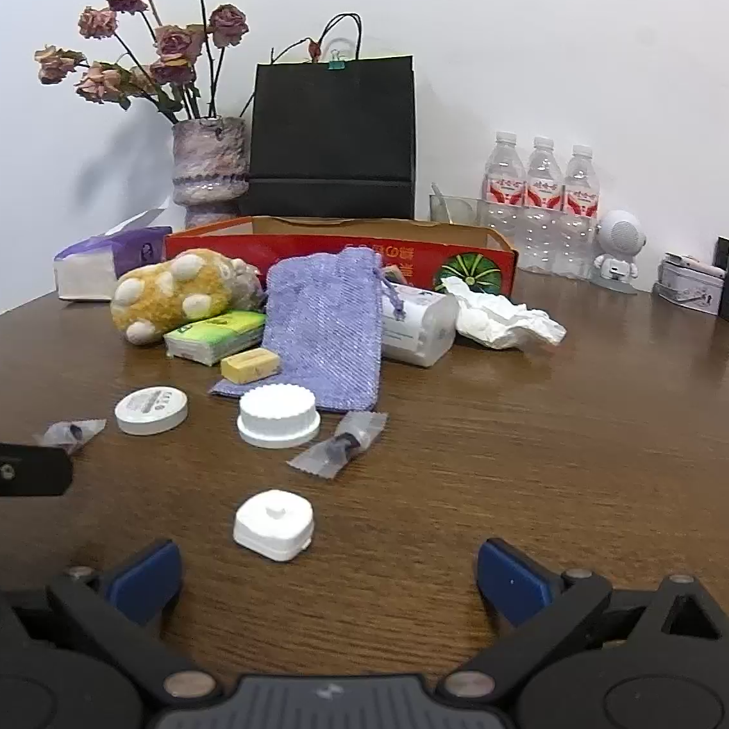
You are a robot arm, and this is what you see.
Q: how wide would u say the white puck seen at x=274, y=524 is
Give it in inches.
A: roughly 1.2 in
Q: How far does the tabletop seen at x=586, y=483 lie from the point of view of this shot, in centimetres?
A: roughly 20.3 cm
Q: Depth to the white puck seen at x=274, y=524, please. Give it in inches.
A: roughly 6.6 in
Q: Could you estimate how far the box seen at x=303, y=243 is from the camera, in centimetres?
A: roughly 39.4 cm
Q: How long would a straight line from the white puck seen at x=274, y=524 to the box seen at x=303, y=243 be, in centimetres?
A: roughly 30.1 cm
